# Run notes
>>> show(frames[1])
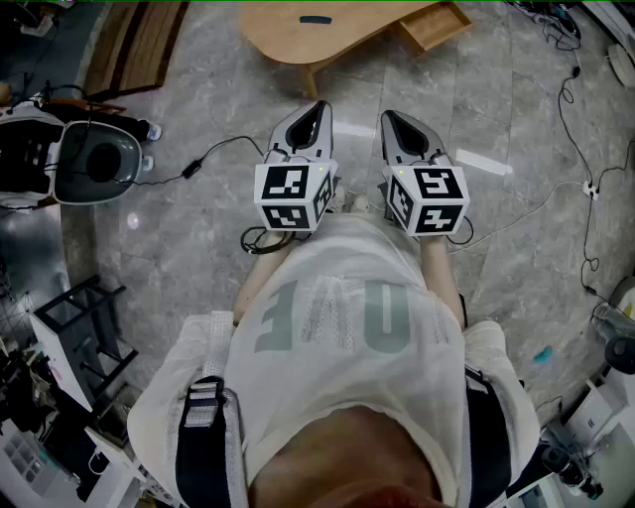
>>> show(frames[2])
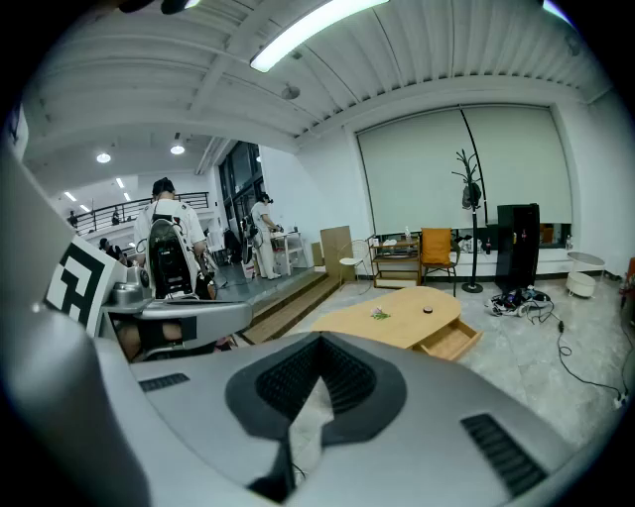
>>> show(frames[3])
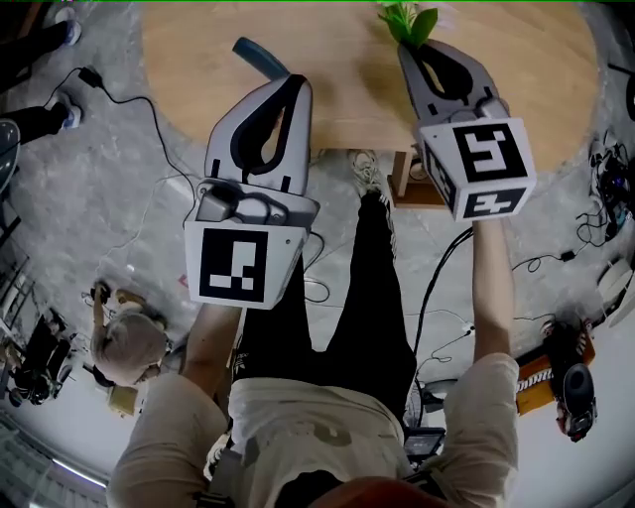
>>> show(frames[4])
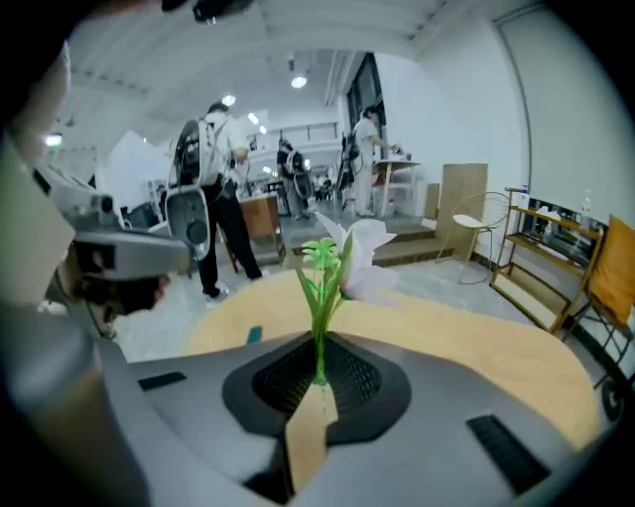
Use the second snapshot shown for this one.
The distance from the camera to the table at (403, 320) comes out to 2.5 ft.
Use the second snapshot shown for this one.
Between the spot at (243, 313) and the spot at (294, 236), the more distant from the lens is the spot at (294, 236).
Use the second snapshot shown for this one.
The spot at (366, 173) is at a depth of 7.3 ft.
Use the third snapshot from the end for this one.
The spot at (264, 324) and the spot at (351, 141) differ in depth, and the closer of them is the spot at (264, 324).
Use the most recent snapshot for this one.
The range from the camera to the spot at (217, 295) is 3.9 ft.
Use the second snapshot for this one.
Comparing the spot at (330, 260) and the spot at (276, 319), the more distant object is the spot at (330, 260).
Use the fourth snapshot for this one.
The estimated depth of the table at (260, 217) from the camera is 4.5 ft.
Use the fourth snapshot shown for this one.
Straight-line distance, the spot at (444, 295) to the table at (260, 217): 5.6 ft.
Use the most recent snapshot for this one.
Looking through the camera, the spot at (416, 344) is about 0.8 ft away.
